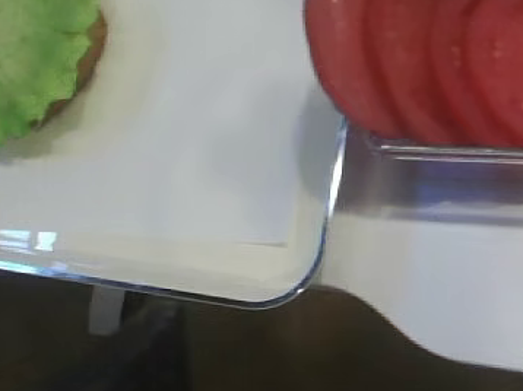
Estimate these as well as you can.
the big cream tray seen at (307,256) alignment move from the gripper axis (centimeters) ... 2.3 left, 6.7 down
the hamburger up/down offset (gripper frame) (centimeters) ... 1.5 up
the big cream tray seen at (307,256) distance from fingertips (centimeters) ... 19.4
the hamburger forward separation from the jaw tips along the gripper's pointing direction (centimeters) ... 26.9
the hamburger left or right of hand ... left
